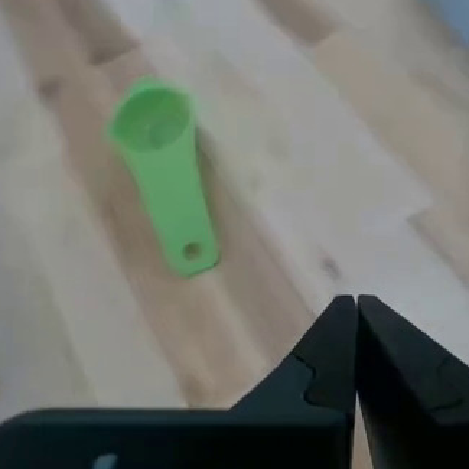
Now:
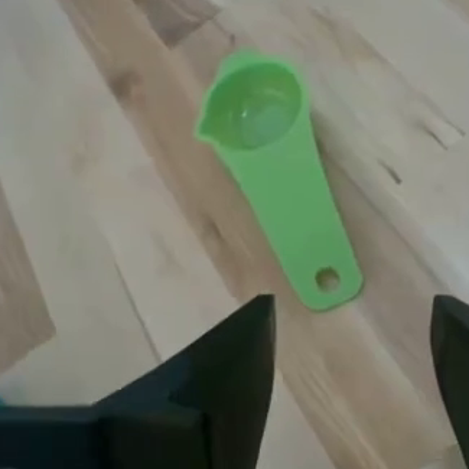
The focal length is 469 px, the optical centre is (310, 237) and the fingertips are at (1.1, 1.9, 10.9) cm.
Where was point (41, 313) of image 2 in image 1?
out of view
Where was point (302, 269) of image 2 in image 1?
[174, 244]
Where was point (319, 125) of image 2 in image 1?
[202, 138]
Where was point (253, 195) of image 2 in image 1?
[143, 185]
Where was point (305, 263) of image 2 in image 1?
[177, 239]
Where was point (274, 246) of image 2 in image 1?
[155, 224]
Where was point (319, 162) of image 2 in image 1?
[196, 164]
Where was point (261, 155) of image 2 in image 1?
[155, 155]
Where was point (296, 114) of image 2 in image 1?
[184, 128]
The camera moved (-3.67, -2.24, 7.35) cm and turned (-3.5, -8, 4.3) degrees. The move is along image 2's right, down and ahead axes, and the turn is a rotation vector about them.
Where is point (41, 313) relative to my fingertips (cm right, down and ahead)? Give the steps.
Match in image 1: out of view, so can't triangulate
Estimated depth ≈ 24.2 cm
Right of the camera ≈ -14.1 cm
Down from the camera ≈ 4.0 cm
Offset = (right, down, depth) - fingertips = (-14.1, 4.0, 24.2) - (1.1, 1.9, 10.9) = (-15.2, 2.1, 13.3) cm
Between the fingers? no
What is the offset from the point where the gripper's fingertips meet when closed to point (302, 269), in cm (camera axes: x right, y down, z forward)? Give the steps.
Match in image 1: (174, 244)
Lens distortion: small
Without the rotation = (174, 244) rotated by (3.5, 8, -4.3) degrees = (242, 223)
Disparity in x = 242 - 302 = -60 px
Pixels from centre = 242 - 310 = -68 px
Depth = (focal length · move right - pixels from centre · move ahead) / disparity = (469 · (-3.67) - (-68) · 7.35) / (-60) = (-1721.23 - (-499.8)) / (-60) = -1221.43 / (-60) = 20.4 cm
Right of the camera = (x - centre x) · depth / focal length = (302 - 310) · 20.4 / 469 = -0.3 cm
Down from the camera = (y - centre y) · depth / focal length = (269 - 237) · 20.4 / 469 = 1.4 cm
Offset = (right, down, depth) - fingertips = (-0.3, 1.4, 20.4) - (1.1, 1.9, 10.9) = (-1.4, -0.5, 9.5) cm
Between the fingers? no
